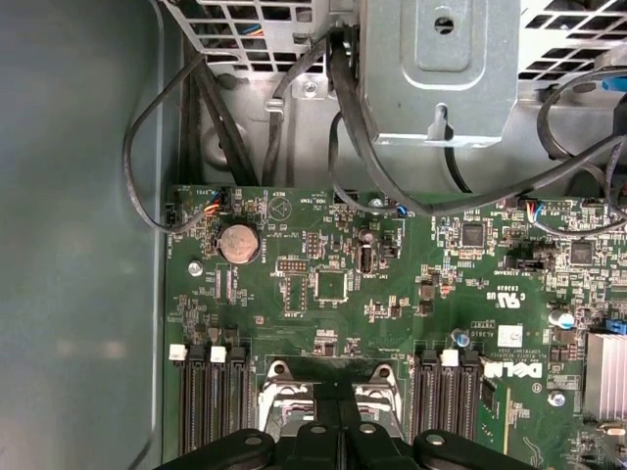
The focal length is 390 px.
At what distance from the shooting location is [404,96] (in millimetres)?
122

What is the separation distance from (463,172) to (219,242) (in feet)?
0.457

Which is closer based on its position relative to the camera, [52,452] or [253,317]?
[52,452]

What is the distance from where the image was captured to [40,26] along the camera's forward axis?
0.385 ft

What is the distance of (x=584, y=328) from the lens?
20.5cm

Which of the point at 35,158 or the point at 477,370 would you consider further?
the point at 477,370

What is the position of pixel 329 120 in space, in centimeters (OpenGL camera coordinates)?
(1.0, 6.6, -21.8)

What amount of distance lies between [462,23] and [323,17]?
5.6 cm

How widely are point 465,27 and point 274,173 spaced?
12.4cm

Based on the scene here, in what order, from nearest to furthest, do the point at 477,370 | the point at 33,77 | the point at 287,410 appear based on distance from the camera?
1. the point at 33,77
2. the point at 287,410
3. the point at 477,370

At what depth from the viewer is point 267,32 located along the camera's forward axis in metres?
0.167

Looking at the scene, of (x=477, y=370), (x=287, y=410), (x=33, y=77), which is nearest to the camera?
(x=33, y=77)

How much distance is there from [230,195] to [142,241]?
0.050m

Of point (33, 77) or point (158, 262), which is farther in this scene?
point (158, 262)

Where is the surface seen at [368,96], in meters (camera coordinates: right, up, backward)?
(0.018, 0.045, -0.123)

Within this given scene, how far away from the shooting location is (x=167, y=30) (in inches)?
7.72

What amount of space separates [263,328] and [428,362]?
86 mm

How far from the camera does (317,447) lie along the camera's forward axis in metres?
0.096

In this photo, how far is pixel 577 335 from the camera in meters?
0.205

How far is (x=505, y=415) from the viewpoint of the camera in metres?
0.175

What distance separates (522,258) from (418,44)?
0.134m

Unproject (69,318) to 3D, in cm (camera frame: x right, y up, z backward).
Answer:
(-8.4, -2.8, -13.4)

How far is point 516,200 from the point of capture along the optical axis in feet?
0.633
